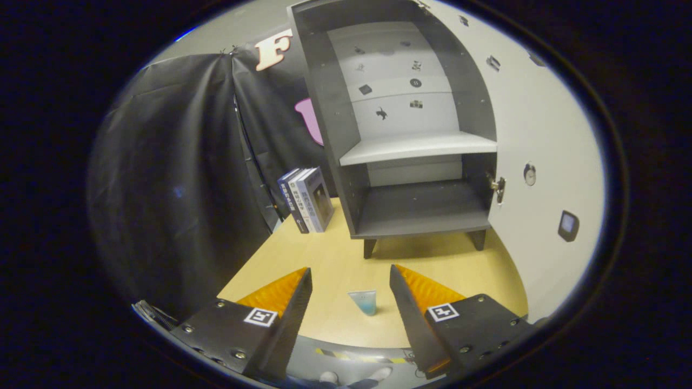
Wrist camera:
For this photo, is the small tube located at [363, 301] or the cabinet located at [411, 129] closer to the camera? The small tube
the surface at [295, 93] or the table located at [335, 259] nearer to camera The table located at [335, 259]
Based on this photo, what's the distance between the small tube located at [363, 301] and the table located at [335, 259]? Roughly 27.9 cm
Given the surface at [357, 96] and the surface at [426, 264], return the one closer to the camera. The surface at [426, 264]
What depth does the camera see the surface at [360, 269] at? Roughly 47.0 cm
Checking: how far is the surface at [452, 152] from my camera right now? Roughly 30.5 cm
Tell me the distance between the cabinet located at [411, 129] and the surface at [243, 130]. Roughly 89.5 cm
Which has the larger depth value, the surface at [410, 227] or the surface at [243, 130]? The surface at [243, 130]
